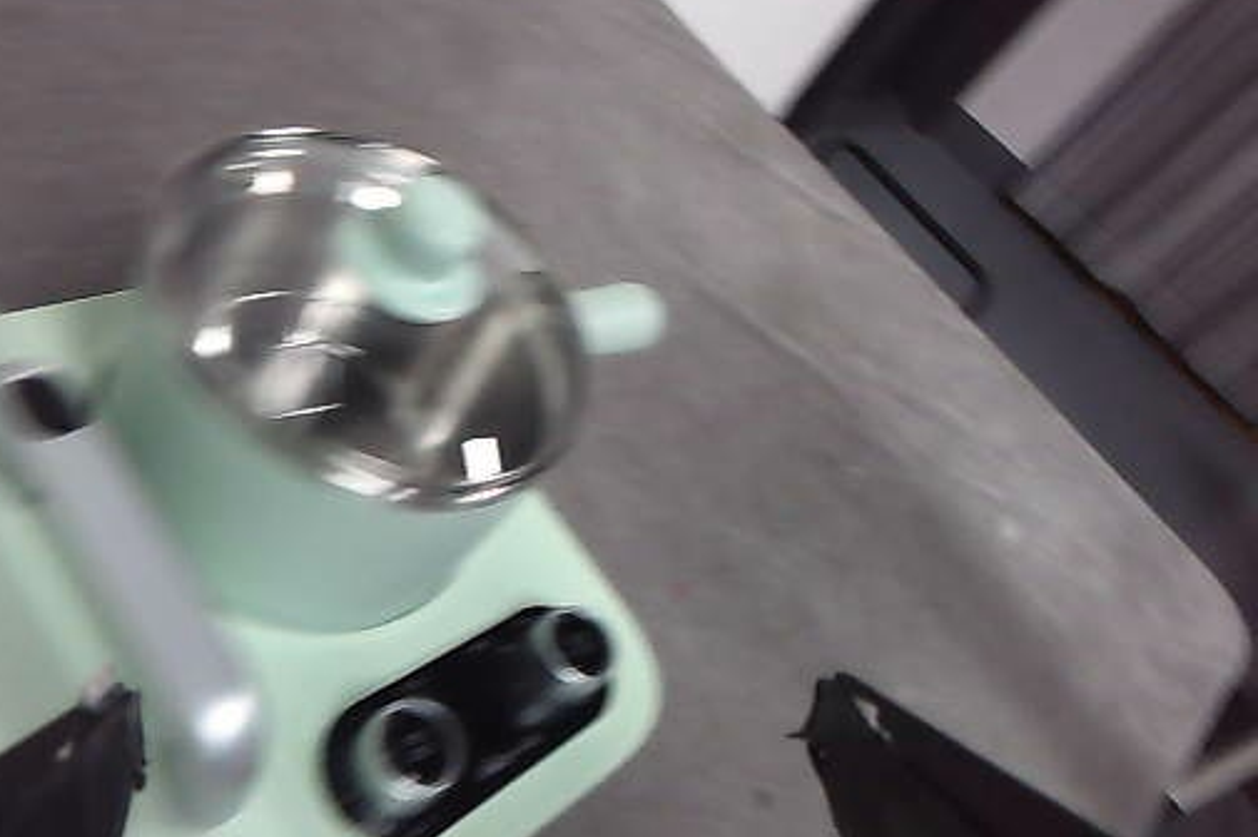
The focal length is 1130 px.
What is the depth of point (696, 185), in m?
0.835
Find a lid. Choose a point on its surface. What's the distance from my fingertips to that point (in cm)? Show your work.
Where the fingertips would meet: pixel (489, 716), depth: about 12.3 cm
Lid: pixel (337, 282), depth: about 36.6 cm
Ahead = object depth - fingertip depth = 36.6 - 12.3 = 24.3 cm
Right of the fingertips: about -4.7 cm
Down from the fingertips: about -8.2 cm
Straight-line distance = sqrt(ahead^2 + right^2 + down^2) = sqrt(24.3^2 + (-4.7)^2 + (-8.2)^2) = 26.1 cm
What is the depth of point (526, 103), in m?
0.795
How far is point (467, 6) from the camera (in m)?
0.839
